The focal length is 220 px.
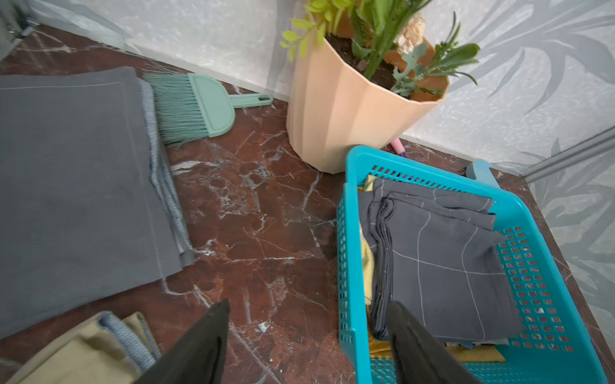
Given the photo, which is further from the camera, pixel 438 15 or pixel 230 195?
pixel 438 15

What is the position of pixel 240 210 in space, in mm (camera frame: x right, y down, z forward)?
(-92, 27, 303)

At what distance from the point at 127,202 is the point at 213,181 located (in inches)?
3.83

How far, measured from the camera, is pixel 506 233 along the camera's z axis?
0.360 metres

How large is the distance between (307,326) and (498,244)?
344mm

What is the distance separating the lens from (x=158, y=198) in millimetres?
253

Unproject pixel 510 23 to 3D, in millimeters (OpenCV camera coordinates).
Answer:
(334, -256, 351)

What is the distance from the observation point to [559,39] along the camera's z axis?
0.370 m

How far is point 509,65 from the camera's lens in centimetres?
40.8

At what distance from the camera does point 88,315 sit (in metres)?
0.211

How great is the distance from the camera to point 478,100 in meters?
0.474

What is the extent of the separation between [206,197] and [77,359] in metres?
0.176

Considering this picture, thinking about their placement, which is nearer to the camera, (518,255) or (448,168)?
(518,255)

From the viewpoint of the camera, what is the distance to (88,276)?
20.9cm

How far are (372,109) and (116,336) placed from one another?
0.325 meters

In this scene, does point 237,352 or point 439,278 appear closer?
point 237,352

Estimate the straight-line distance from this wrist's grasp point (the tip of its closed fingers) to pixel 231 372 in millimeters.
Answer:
200

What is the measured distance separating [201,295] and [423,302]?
0.930ft

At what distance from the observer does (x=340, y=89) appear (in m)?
0.231

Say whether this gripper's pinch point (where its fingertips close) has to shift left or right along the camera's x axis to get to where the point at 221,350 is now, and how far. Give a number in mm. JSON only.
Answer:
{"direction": "left", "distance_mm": 35}

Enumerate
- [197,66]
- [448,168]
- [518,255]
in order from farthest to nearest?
1. [448,168]
2. [197,66]
3. [518,255]

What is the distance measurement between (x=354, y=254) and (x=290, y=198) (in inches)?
5.91

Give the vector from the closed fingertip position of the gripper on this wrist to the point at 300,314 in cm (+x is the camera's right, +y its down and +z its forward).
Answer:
(-0.8, 9.7, 17.7)

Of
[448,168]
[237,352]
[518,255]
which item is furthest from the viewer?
[448,168]

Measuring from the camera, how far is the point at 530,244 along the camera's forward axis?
1.082 ft

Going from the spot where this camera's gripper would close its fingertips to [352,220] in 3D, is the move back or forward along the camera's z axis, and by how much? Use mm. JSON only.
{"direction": "forward", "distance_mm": 135}

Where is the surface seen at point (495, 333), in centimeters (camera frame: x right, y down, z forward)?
(26.7, 19.0, 30.3)
